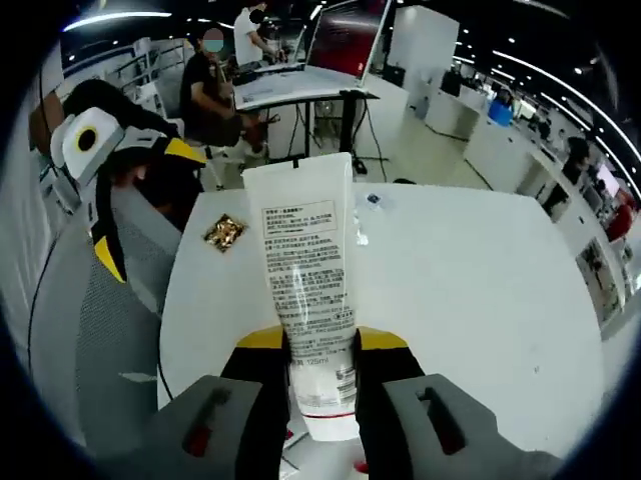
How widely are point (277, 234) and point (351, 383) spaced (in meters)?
0.091

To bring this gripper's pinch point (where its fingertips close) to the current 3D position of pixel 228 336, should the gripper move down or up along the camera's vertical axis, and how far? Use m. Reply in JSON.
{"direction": "down", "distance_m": 0.070}

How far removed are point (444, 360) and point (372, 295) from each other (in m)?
0.142

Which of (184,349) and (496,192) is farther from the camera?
(496,192)

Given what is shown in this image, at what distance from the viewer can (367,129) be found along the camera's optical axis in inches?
67.41

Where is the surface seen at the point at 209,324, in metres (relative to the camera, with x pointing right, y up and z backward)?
(-0.147, -0.116, -0.231)

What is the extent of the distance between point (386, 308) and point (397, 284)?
43 millimetres

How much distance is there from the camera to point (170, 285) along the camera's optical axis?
25.7cm

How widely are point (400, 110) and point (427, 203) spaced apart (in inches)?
64.01

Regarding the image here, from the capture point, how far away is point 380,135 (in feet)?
5.828

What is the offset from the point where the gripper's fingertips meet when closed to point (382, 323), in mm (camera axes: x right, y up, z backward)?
(66, -58, -122)

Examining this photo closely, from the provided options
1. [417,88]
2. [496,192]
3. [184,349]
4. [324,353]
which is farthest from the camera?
[417,88]

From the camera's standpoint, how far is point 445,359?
0.212m

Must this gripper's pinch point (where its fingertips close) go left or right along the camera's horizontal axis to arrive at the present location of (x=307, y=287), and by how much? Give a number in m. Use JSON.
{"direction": "left", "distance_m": 0.018}

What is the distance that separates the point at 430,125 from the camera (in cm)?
284.9

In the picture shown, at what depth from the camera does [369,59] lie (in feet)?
0.965

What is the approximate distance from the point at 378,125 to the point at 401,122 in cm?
23.2

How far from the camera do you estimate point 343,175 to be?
109mm

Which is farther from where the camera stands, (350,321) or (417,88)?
(417,88)

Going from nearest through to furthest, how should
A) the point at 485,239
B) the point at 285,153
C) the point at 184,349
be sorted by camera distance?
the point at 184,349 < the point at 485,239 < the point at 285,153

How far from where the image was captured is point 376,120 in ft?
5.404

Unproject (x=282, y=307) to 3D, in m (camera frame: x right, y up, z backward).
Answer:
(-0.019, -0.035, -0.098)

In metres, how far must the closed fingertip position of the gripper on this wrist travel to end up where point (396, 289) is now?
0.182

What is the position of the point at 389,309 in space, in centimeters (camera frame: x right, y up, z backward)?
(8.9, -9.9, -26.3)

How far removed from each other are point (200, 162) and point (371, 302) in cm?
26.1

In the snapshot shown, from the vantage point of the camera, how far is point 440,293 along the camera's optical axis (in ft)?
0.916

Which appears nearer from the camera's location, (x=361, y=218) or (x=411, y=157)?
(x=361, y=218)
